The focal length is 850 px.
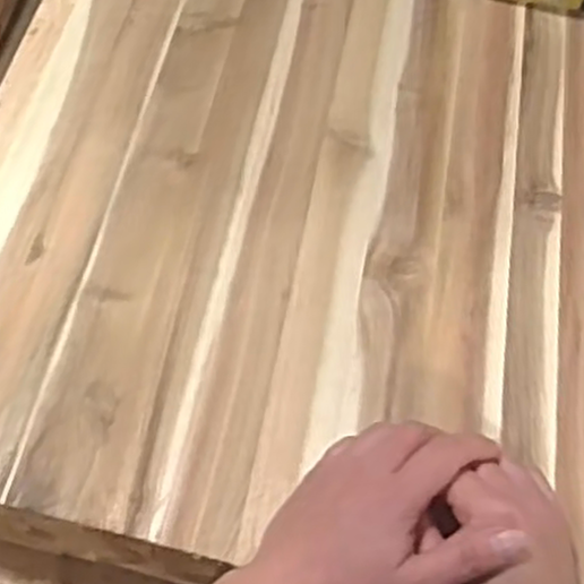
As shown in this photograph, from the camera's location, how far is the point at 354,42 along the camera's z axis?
67.4 centimetres

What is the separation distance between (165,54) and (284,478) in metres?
0.342

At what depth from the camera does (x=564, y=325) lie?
22.28 inches

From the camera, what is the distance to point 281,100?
2.090 ft

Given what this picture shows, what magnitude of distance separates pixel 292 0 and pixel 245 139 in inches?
6.02

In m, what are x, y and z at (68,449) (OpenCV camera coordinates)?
(-0.132, 0.092, 0.489)

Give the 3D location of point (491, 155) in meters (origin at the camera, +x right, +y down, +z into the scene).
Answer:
(0.141, -0.099, 0.630)

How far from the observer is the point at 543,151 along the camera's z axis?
2.082 feet

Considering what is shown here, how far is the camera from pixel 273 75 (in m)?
0.649

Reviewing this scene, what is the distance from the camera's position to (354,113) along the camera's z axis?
2.092 ft

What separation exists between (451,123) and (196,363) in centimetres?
27.0

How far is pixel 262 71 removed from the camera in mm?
650

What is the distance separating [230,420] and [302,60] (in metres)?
0.302

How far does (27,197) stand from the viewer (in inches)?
22.54

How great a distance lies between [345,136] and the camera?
0.624 metres

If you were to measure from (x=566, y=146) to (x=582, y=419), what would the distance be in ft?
0.691

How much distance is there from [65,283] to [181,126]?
0.502 feet

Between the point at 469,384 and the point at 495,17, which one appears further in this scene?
the point at 495,17

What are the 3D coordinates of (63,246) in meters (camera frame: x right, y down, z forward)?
(-0.154, -0.031, 0.555)
